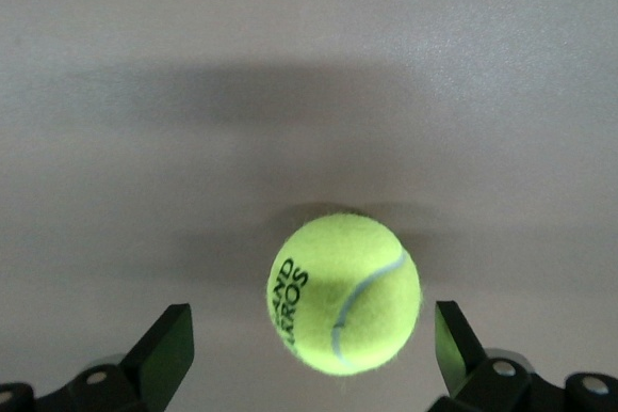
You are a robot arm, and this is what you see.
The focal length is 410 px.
Say the move that gets the fingers lined up with the tennis ball.
Answer:
right 0.5 in; up 0.6 in
Where along the depth axis is the tennis ball, counting from the camera?
Answer:
5.8 in
